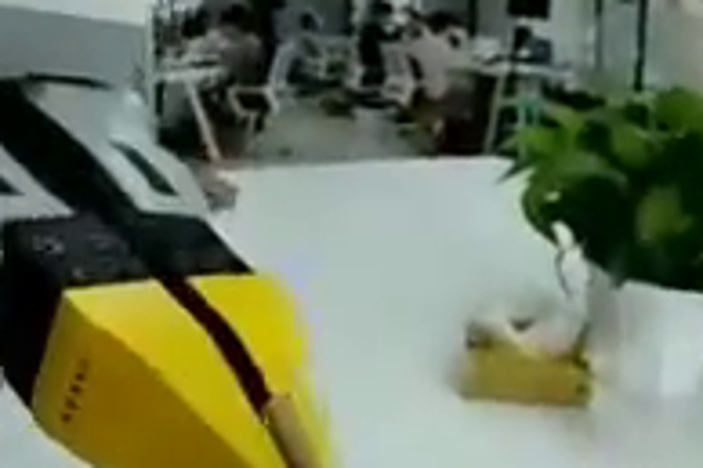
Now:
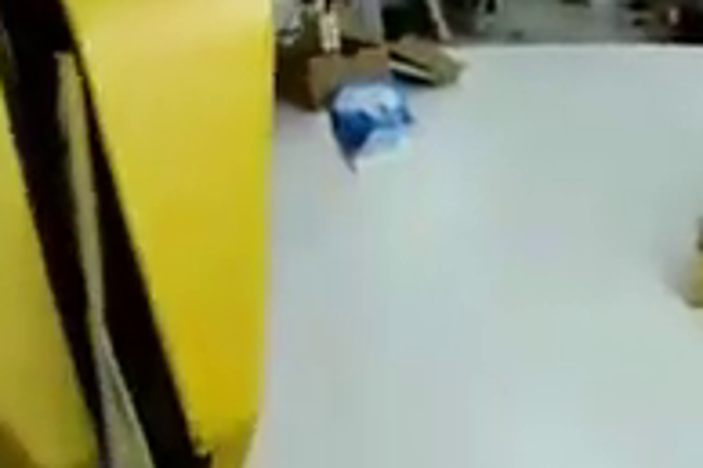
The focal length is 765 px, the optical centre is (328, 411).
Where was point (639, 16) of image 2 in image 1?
[404, 128]
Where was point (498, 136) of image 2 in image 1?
[275, 254]
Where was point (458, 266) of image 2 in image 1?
hidden
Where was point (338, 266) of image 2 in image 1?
hidden
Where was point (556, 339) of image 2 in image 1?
[343, 435]
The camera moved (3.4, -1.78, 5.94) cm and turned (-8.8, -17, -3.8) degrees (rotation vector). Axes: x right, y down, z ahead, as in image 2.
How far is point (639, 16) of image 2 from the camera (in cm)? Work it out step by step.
Same point in image 1: (404, 128)
Lens distortion: too large to triangulate
Depth by eye ≈ 463.3 cm
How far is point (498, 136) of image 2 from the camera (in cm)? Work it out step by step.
Same point in image 1: (275, 254)
Lens distortion: too large to triangulate
Depth by eye ≈ 104.2 cm
